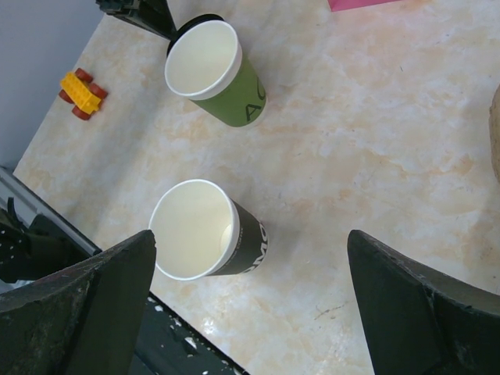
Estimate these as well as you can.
L/R of the green cup w.r.t. gripper: Left.
the green cup depth along approach from the fingertips: 28 cm.
